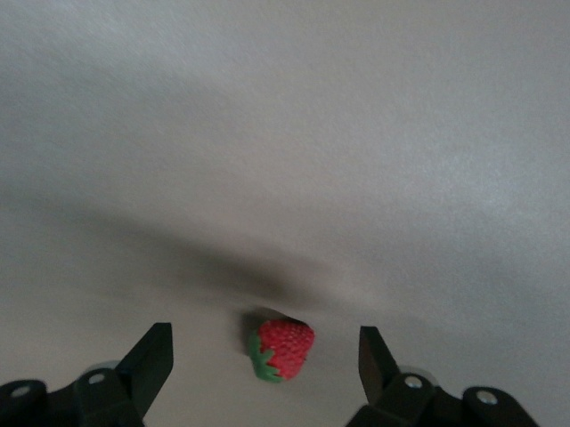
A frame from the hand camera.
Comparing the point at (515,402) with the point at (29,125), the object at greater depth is the point at (29,125).
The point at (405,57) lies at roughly 0.164 m from the camera.
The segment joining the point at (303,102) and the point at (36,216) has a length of 0.149 m.
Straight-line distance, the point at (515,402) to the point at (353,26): 0.159 m.
